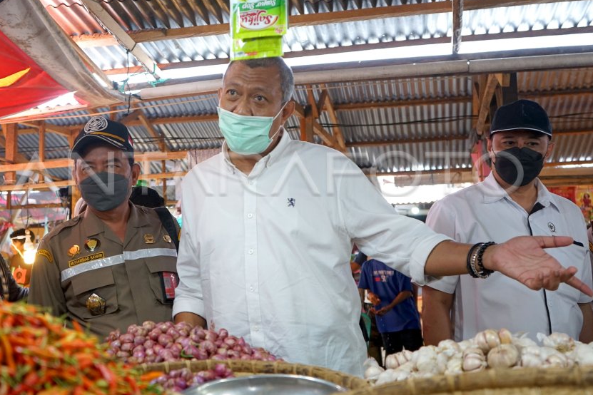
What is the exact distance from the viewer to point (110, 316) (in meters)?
2.90

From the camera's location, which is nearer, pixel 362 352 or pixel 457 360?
pixel 457 360

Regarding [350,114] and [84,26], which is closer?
[84,26]

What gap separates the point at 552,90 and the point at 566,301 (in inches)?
253

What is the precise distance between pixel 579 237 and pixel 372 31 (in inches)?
130

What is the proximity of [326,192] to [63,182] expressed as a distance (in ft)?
23.0

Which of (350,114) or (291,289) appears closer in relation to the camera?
(291,289)

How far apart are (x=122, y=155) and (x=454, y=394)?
2225 mm

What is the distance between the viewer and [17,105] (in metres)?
4.84

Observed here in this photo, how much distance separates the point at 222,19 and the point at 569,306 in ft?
11.6

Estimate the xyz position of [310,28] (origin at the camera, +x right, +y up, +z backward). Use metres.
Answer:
(0.13, 1.55, -5.66)

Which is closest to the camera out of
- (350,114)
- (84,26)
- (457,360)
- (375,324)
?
(457,360)

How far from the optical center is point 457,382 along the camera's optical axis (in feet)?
4.62

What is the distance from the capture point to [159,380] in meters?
1.72

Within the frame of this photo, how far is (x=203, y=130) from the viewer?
11059 mm

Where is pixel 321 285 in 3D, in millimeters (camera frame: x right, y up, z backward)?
(96, -344, -2460)

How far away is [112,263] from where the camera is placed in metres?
2.97

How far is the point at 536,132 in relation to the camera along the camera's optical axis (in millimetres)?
3019

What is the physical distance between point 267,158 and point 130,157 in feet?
3.16

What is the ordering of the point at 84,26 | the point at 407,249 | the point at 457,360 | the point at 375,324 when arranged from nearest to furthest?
1. the point at 457,360
2. the point at 407,249
3. the point at 84,26
4. the point at 375,324

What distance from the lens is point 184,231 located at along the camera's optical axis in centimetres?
272

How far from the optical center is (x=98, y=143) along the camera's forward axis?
3.10 m

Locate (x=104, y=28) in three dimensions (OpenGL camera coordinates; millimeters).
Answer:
(-1595, 1408, -5051)
